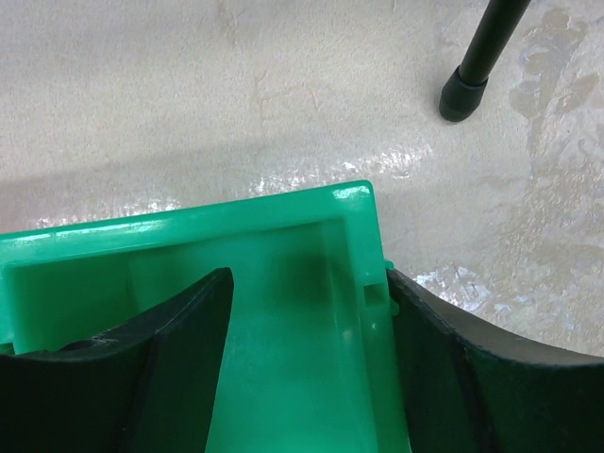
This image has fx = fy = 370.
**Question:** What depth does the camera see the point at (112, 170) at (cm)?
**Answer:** approx. 18.4 cm

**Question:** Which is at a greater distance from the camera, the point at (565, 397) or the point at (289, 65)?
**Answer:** the point at (289, 65)

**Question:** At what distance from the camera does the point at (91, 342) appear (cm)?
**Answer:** approx. 7.6 cm

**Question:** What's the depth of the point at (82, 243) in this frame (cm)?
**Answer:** approx. 11.4 cm

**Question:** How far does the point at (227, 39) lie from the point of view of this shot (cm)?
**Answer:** approx. 18.3 cm

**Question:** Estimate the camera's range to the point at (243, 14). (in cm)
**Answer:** approx. 18.3 cm

